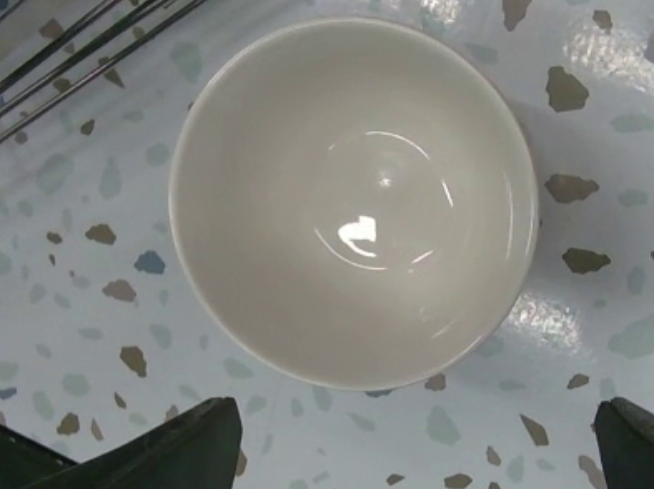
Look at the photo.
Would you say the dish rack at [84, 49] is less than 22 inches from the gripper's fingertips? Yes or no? yes
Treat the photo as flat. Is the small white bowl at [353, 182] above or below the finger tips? In the photo, the small white bowl at [353, 182] is above the finger tips.
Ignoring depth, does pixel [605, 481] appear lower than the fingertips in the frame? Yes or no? Yes.
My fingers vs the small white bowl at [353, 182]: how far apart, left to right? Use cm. 2.5 centimetres left.
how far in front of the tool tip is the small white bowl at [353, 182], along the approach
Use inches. That'd be 5.0 inches.
